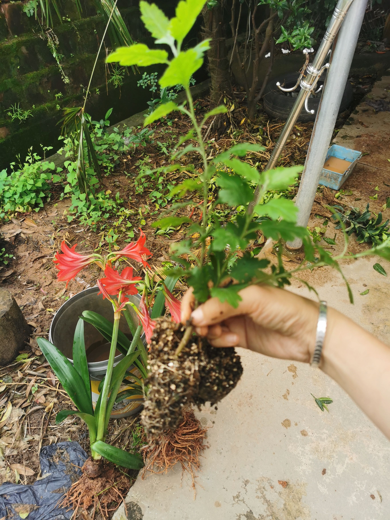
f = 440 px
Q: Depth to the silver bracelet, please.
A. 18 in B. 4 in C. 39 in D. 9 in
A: A. 18 in
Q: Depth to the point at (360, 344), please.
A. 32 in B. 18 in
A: B. 18 in
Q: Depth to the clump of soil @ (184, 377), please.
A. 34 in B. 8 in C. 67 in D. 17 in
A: D. 17 in
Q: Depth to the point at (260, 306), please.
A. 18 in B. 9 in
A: A. 18 in
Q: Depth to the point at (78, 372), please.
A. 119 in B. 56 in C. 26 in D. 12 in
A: C. 26 in
